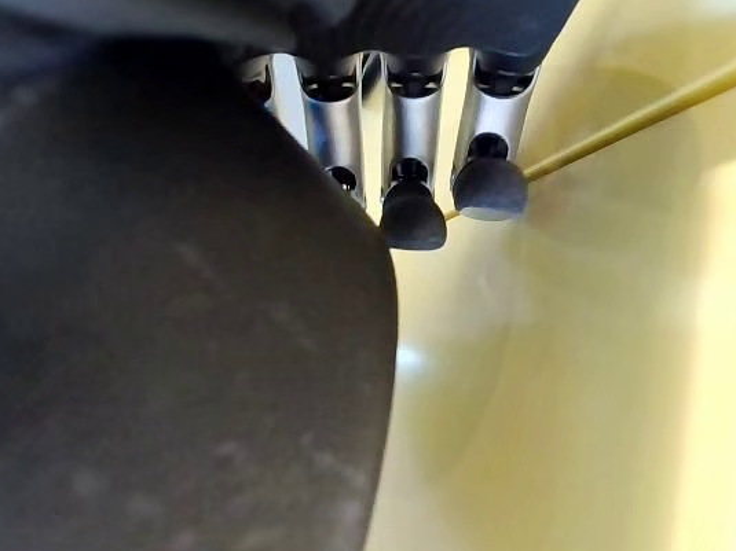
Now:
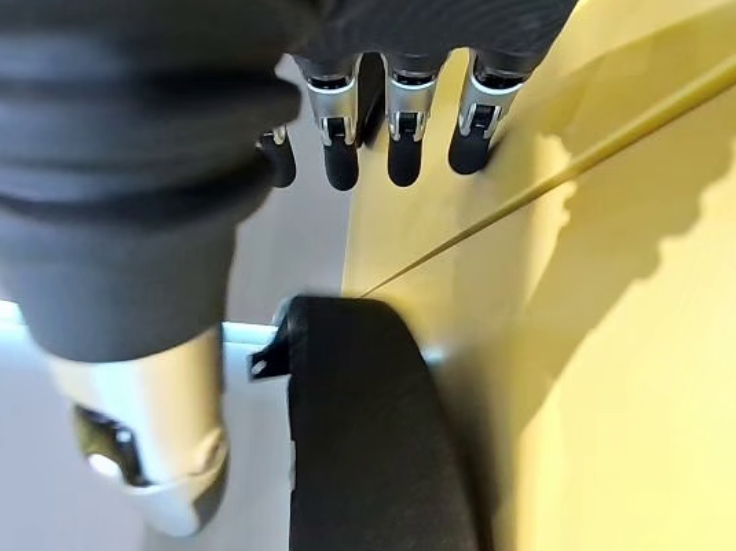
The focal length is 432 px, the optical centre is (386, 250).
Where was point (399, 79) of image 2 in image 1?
on the gripper
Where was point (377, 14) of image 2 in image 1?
on the gripper
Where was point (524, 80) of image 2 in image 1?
on the gripper
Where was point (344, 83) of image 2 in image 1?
on the gripper
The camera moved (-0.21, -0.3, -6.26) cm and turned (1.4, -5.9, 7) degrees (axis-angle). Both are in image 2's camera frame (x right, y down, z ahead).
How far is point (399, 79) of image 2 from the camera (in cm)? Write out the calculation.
In image 1: it moves with the camera, so can't triangulate
Depth by eye ≈ 12.2 cm
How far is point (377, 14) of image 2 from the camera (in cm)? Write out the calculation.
In image 1: it moves with the camera, so can't triangulate
Depth by eye ≈ 8.1 cm
